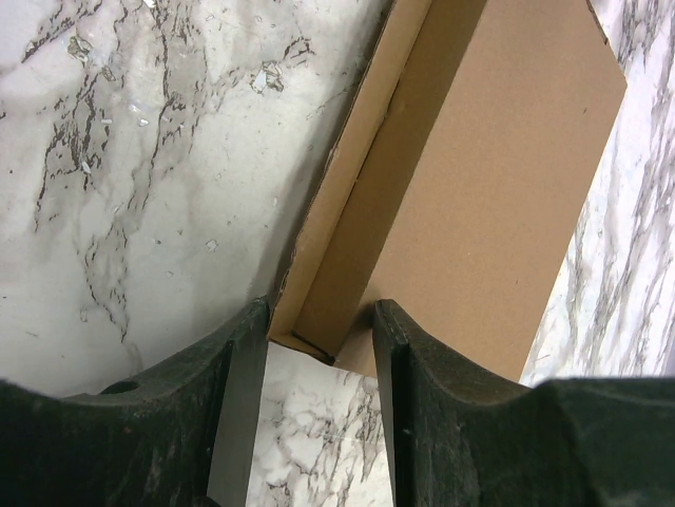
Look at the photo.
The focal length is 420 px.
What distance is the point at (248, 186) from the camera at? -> 14.7 centimeters
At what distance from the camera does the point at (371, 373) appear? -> 15.5 centimeters
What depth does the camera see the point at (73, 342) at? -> 12.4 centimeters
